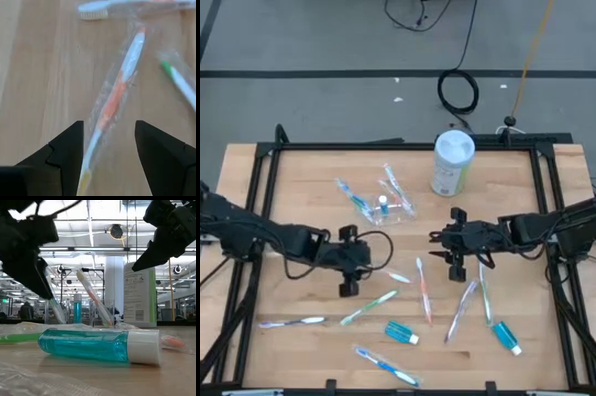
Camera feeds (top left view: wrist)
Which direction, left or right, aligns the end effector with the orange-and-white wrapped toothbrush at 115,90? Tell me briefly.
Pretty sure it's right.
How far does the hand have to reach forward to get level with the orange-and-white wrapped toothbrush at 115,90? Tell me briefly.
7.9 centimeters ahead.
